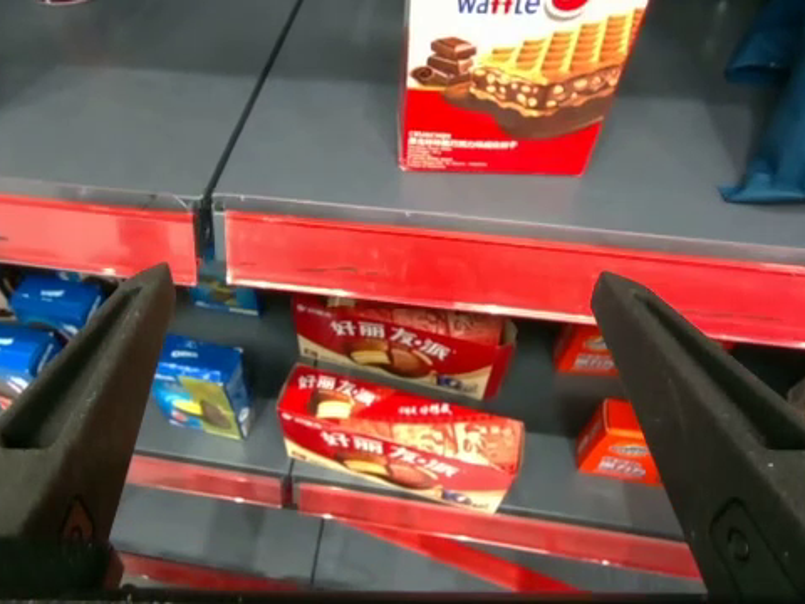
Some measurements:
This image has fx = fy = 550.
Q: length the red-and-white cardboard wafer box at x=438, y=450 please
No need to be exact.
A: 23 cm
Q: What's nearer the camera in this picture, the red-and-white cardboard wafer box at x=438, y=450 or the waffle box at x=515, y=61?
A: the waffle box
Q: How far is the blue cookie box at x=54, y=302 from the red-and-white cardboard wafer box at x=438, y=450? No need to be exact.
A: 45 cm
